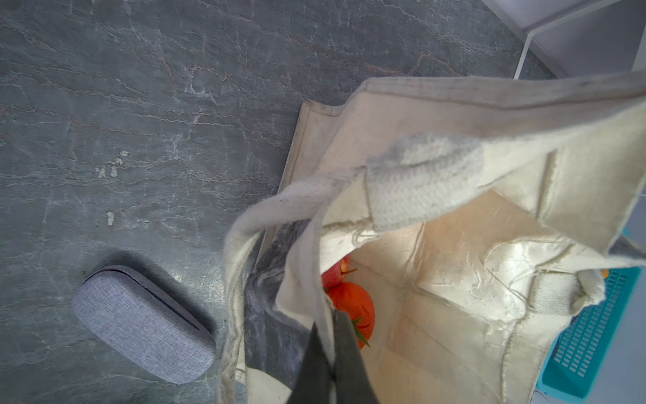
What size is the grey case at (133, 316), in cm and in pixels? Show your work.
Real span ≈ 15.8 cm
Edge pixels: (86, 280), (205, 371)
Span in the image = √((205 − 86)² + (371 − 280)²) = 150 px
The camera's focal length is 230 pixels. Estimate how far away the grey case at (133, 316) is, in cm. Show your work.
Depth = focal length × real span / span in the image = 230 × 15.8 / 150 = 24.2 cm
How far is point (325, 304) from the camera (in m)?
0.078
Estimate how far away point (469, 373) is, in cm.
26.4
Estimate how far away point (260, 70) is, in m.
0.282
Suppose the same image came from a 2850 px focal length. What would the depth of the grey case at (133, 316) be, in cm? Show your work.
Depth = focal length × real span / span in the image = 2850 × 15.8 / 150 = 300.2 cm
